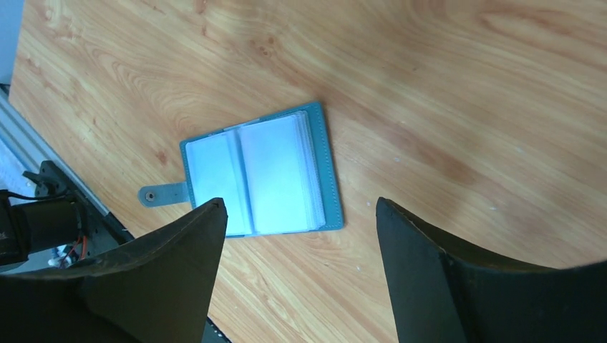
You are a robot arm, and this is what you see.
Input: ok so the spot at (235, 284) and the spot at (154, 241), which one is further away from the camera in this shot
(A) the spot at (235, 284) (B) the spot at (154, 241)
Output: A
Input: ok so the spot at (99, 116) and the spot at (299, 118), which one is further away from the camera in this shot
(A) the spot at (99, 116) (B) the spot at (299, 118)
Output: A
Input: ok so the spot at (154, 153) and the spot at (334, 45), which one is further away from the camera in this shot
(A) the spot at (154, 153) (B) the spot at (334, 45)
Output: A
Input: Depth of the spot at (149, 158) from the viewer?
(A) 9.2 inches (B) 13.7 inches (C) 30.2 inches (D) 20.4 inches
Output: B
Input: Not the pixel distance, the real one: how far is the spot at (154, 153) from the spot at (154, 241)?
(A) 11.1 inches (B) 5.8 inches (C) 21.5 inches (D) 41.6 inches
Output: A
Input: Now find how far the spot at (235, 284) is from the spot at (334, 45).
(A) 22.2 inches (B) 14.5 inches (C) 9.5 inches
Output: C
